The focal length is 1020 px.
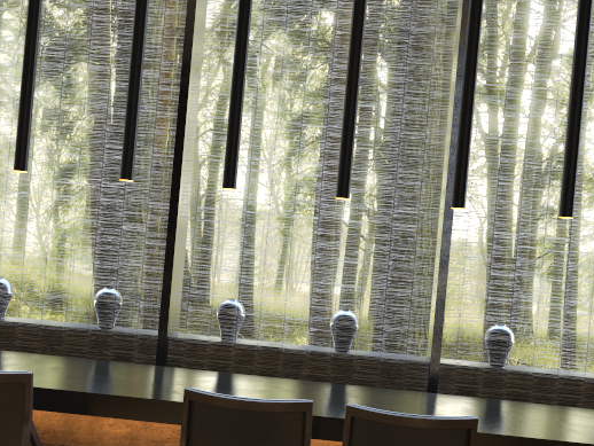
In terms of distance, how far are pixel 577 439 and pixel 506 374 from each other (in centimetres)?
154

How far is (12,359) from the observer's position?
189 inches

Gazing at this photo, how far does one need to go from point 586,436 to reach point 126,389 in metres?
1.89

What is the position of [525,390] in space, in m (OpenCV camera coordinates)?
(1.24, 0.91, 5.50)

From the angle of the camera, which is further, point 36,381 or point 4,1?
point 4,1

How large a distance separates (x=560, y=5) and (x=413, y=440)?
2.99 meters

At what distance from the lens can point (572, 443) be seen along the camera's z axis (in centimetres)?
391

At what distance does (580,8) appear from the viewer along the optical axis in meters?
4.31

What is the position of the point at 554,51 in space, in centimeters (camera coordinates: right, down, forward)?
(139, -93, 554)

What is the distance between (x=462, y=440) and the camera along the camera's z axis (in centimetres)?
352

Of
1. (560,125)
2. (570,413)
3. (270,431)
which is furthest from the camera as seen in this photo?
(560,125)

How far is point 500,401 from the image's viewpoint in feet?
16.0

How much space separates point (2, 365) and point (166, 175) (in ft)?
46.9

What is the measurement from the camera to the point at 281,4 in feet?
61.4

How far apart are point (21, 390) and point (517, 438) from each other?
1.89 m

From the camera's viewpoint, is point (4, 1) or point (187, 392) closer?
point (187, 392)

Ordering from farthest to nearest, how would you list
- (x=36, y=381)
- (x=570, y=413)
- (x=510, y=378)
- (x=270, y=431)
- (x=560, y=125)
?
(x=560, y=125), (x=510, y=378), (x=570, y=413), (x=36, y=381), (x=270, y=431)

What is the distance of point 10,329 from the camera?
5709 mm

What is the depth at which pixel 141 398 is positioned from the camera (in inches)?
158

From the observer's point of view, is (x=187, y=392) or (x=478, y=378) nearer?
(x=187, y=392)

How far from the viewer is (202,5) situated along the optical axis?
581 centimetres

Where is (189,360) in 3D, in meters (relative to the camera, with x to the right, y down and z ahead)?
(-0.60, 0.77, 5.64)

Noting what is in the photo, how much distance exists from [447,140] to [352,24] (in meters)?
1.50
